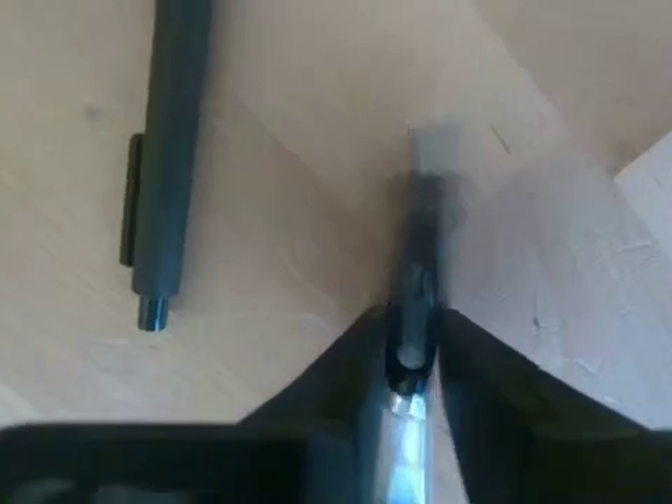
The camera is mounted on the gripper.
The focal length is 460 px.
Q1. What is the distance between the camera and the point at 217,42? (in cm) Just the number.
A1. 9.1

Q2. Estimate the true distance between the point at 94,205 and the point at 189,150. (in cm) Just the number.
A2. 2.7

Q3. Point to a dark pen, then give the depth in cm. (Use "not visible" if it's out of view.)
A3. 415,266, 10.1cm

